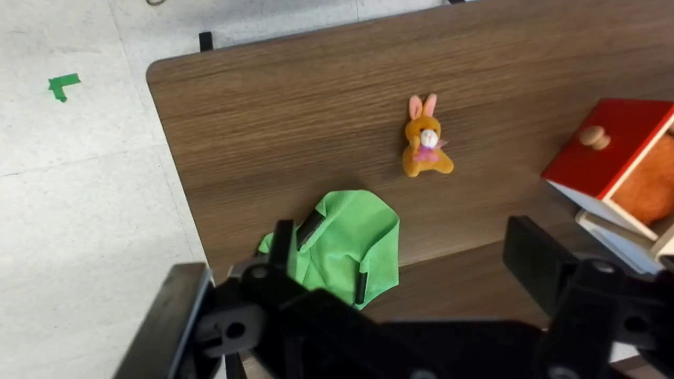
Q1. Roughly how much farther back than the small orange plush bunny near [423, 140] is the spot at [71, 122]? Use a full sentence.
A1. Along the optical axis, the spot at [71, 122] is offset behind the small orange plush bunny near [423, 140] by 61.1 cm.

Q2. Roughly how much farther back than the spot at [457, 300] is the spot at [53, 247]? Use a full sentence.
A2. Along the optical axis, the spot at [53, 247] is offset behind the spot at [457, 300] by 60.2 cm.

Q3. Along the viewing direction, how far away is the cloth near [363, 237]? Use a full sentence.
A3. The photo places the cloth near [363, 237] at a depth of 43.6 cm.

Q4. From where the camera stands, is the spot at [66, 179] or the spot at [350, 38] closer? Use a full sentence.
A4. Weighing the spot at [66, 179] against the spot at [350, 38] for camera distance, the nearer is the spot at [350, 38].

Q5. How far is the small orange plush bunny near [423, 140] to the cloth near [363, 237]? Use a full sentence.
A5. The estimated distance from the cloth near [363, 237] to the small orange plush bunny near [423, 140] is 12.7 cm.

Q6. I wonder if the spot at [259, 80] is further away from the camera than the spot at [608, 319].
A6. Yes

